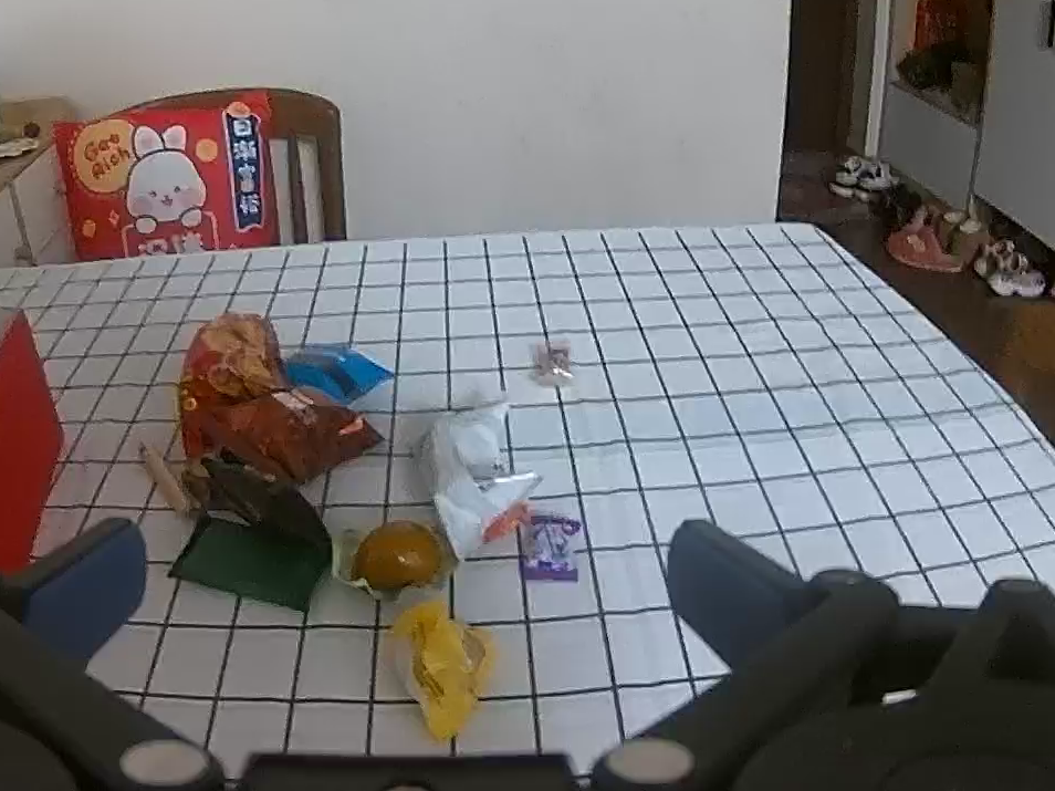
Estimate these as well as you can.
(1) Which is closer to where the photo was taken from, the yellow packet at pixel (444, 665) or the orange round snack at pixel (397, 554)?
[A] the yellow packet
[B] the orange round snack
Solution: [A] the yellow packet
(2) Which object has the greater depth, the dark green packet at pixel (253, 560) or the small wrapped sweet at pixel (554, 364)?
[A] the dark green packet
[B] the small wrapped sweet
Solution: [B] the small wrapped sweet
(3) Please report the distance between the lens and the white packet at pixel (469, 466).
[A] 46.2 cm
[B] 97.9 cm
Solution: [A] 46.2 cm
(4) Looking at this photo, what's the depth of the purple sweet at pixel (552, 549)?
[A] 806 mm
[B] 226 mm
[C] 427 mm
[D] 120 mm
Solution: [C] 427 mm
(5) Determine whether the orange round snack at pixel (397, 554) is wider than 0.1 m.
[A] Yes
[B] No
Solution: [B] No
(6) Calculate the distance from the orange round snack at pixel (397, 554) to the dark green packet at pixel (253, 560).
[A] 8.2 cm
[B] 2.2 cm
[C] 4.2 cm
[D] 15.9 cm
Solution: [A] 8.2 cm
